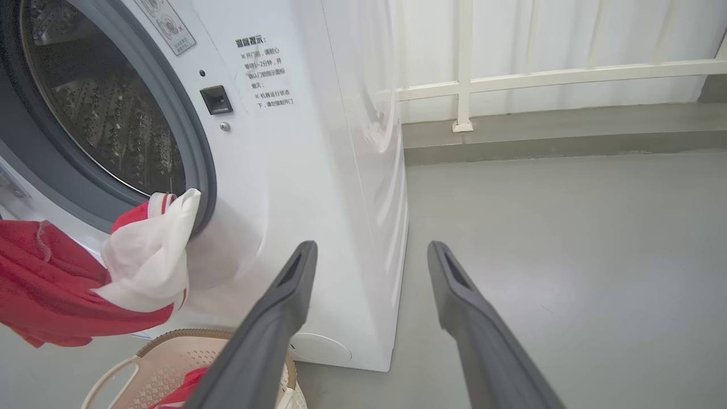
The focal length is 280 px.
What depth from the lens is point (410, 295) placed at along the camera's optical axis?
2.077ft

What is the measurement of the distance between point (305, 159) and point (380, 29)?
303mm

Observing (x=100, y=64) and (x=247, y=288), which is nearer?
(x=247, y=288)

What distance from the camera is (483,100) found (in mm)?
1173

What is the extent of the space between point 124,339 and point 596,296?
3.549 feet

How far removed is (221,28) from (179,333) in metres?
0.480

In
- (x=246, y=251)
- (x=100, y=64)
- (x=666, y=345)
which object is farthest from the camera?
(x=100, y=64)

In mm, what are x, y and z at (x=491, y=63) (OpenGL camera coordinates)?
(481, 612, -1020)

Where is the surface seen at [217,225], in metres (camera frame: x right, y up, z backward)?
(-0.182, 0.003, -0.349)

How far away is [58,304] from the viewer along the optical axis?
9.22 inches

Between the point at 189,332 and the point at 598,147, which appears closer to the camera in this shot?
the point at 189,332

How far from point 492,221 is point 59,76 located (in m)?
0.951

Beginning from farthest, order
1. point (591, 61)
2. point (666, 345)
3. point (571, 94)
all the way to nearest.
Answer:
point (571, 94), point (591, 61), point (666, 345)

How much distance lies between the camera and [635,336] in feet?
1.559

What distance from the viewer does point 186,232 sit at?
0.291 m

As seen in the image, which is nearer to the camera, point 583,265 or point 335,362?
point 335,362

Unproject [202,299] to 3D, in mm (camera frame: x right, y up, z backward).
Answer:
(-250, -112, -433)

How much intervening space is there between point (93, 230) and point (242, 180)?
318 mm

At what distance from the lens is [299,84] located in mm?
201

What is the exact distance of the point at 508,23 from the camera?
3.059ft

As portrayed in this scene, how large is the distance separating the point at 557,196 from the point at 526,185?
0.099 metres

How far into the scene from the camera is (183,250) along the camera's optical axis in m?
0.292

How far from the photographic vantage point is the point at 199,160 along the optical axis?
0.284m
